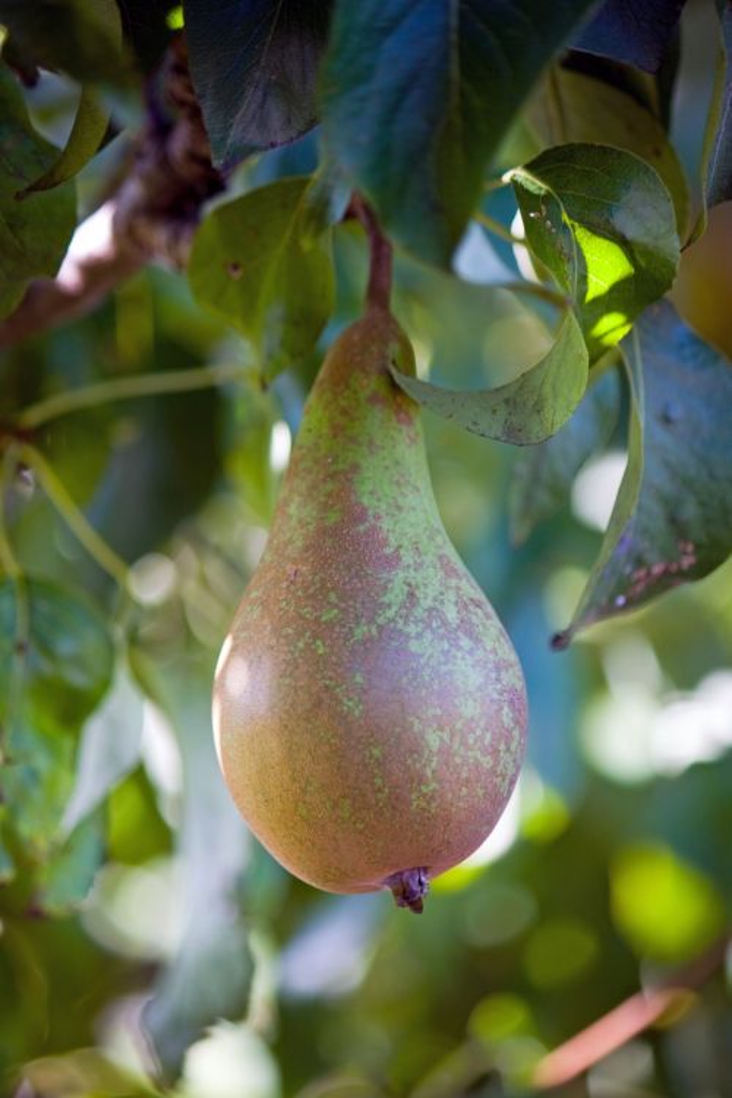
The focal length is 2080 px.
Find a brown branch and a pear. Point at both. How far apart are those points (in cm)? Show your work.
Brown branch: at (376, 255), depth ~ 42.1 cm
Pear: at (368, 653), depth ~ 36.2 cm
Difference in the image plane ~ 7.8 cm
Depth difference = 42.1 - 36.2 = 5.9 cm
Distance = sqrt(difference in the image plane**2 + depth difference**2) = sqrt(7.8**2 + 5.9**2) = 9.8 cm
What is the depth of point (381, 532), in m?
0.383
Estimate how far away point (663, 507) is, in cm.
40.8
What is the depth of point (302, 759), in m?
0.359
